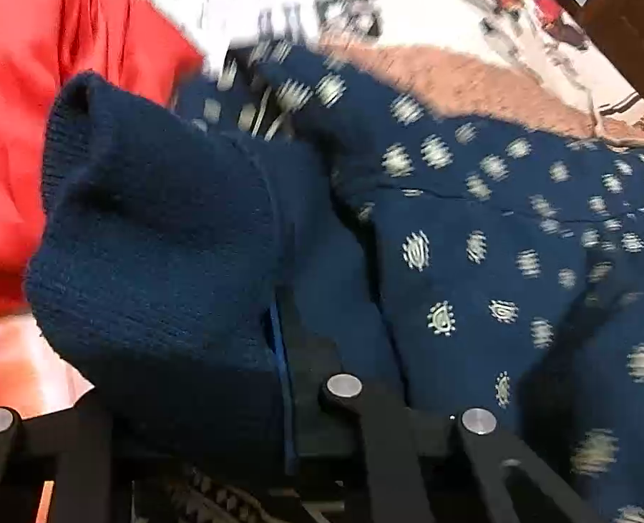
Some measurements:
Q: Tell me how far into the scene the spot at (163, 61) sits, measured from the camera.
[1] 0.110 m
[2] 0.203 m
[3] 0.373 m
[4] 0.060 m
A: 2
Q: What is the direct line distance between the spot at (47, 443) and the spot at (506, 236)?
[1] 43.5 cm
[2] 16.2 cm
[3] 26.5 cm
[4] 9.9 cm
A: 2
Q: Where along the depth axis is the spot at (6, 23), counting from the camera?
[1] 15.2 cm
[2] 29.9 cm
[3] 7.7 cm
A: 1
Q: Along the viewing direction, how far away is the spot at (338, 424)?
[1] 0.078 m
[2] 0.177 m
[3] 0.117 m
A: 1
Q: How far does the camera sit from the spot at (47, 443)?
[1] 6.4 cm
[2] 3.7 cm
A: 1
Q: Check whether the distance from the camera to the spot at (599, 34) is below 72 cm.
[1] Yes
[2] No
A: 2
